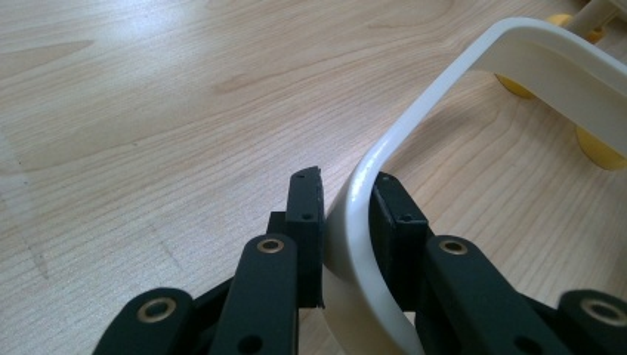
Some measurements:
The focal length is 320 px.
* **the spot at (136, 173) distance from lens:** 13 cm
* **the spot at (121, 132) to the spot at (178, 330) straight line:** 11 cm
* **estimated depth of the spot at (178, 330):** 5 cm
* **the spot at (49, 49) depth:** 15 cm
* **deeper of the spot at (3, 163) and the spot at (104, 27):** The spot at (104, 27)
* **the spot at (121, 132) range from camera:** 14 cm
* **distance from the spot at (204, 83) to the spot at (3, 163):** 9 cm
